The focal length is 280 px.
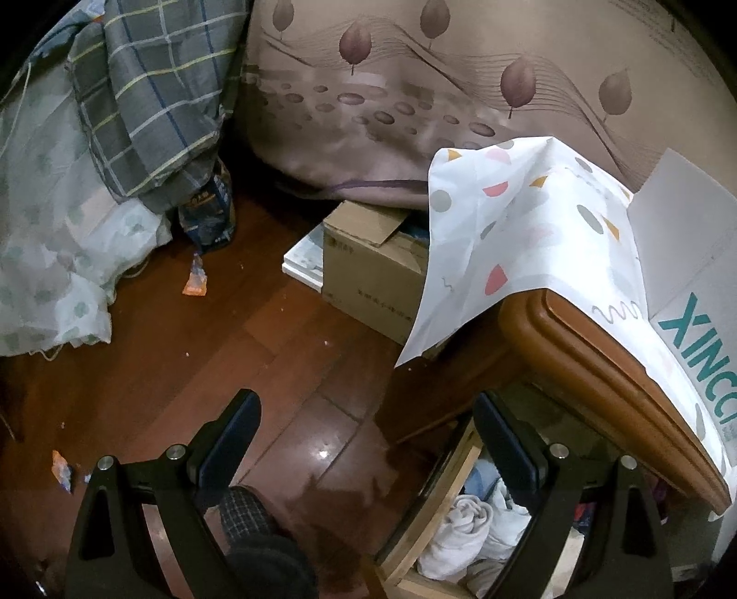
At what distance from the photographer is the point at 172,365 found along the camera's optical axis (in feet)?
1.730

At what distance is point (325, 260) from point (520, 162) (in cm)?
39.3

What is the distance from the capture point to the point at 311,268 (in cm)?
66.2

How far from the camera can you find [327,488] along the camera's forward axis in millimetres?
456

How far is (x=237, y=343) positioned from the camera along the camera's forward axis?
58.2 cm

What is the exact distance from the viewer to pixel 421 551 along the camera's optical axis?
167mm

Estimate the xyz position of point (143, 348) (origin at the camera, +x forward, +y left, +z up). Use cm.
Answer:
(53.1, 55.0, -8.5)

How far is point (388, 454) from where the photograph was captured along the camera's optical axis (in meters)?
0.506

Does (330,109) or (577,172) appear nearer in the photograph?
(577,172)

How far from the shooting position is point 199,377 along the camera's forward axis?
0.527 m

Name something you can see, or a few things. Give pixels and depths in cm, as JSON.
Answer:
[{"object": "cardboard carton", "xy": [369, 272], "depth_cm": 50.5}, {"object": "dark wood floor", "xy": [207, 346], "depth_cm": 56.7}]

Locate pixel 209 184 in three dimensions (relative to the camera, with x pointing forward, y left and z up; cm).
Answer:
(54.3, 37.2, 30.3)

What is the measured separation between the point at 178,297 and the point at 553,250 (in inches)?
30.31

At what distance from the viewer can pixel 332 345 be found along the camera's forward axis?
612 millimetres

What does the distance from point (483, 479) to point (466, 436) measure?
1.92 inches

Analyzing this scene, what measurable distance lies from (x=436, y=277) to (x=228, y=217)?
23.53 inches

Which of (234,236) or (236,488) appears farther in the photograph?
(234,236)

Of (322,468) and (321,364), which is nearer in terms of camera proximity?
(322,468)
